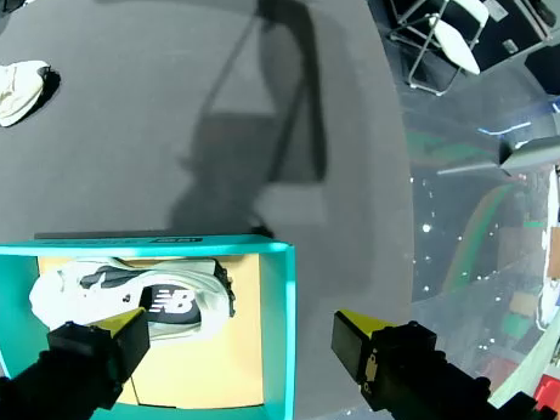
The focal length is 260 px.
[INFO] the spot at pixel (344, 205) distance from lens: 0.392 m
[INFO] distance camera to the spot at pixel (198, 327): 0.251 m
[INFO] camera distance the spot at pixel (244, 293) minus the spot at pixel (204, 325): 0.117 m
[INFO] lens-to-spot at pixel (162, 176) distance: 0.327 m
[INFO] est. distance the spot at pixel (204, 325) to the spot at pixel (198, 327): 0.030 m
